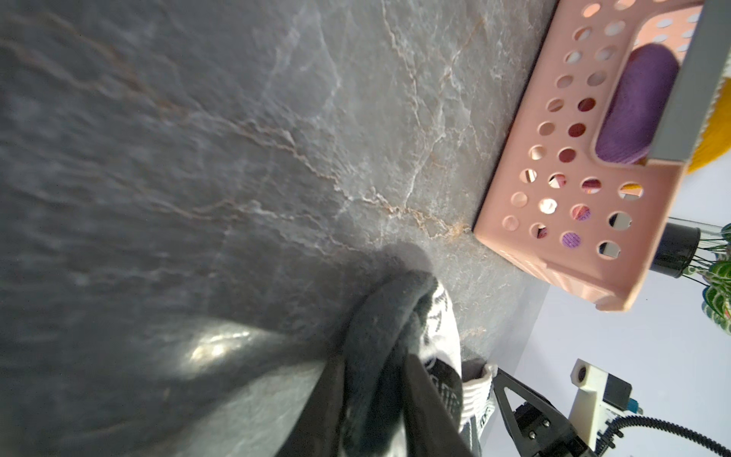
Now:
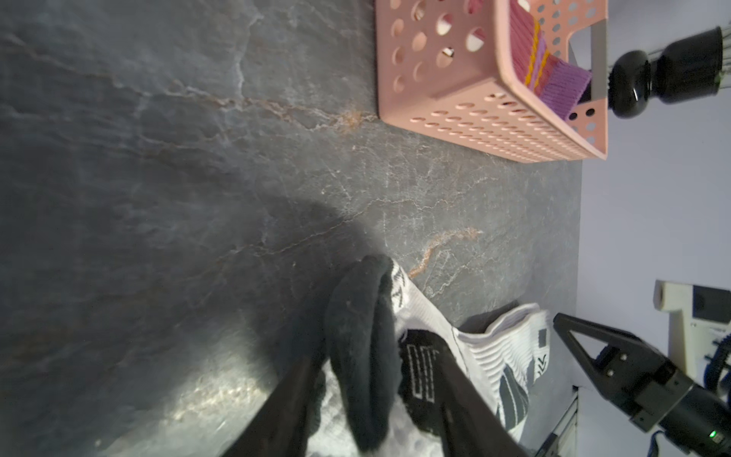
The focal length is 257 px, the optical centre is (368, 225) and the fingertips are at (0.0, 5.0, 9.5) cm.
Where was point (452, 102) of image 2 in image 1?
[557, 274]
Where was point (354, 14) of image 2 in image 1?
[494, 139]
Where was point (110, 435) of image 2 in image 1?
out of view
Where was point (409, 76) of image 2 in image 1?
[524, 225]
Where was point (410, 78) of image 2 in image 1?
[525, 228]
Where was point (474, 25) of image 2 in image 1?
[611, 238]
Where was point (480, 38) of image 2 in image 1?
[613, 253]
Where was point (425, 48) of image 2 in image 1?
[552, 216]
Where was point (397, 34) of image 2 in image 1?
[526, 180]
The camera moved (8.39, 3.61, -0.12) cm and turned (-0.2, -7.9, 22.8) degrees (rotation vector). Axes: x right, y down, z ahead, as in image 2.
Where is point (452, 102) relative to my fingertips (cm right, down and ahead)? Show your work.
In image 1: (557, 274)
Lens distortion: small
Corrected for the turn = (557, 274) rotated by (0.2, 7.9, -22.8) degrees = (622, 185)
Parallax in x = 622 − 452 = 170 px
Pixels from centre = 622 − 368 = 254 px
Depth = (focal length × move right − pixels from centre × move ahead) / parallax = (257 × 8.39 − 254 × (-0.12)) / 170 = (2156.23 − (-30.48)) / 170 = 2186.71 / 170 = 12.9 cm
Right of the camera ≈ 4.2 cm
Down from the camera ≈ -5.8 cm
From the fingertips = (right, down, depth) − fingertips = (4.2, -5.8, 12.9) − (0.0, 5.0, 9.5) = (4.2, -10.8, 3.4) cm
Would closing now pinch that exact spot? no
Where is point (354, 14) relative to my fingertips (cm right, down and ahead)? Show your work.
In image 1: (494, 139)
Lens distortion: small
Corrected for the turn = (494, 139) rotated by (0.2, 7.9, -22.8) degrees = (492, 79)
Parallax in x = 492 − 354 = 138 px
Pixels from centre = 492 − 368 = 124 px
Depth = (focal length × move right − pixels from centre × move ahead) / parallax = (257 × 8.39 − 124 × (-0.12)) / 138 = (2156.23 − (-14.88)) / 138 = 2171.11 / 138 = 15.7 cm
Right of the camera ≈ -0.9 cm
Down from the camera ≈ -12.1 cm
From the fingertips = (right, down, depth) − fingertips = (-0.9, -12.1, 15.7) − (0.0, 5.0, 9.5) = (-0.9, -17.1, 6.2) cm
Would closing now pinch that exact spot? no
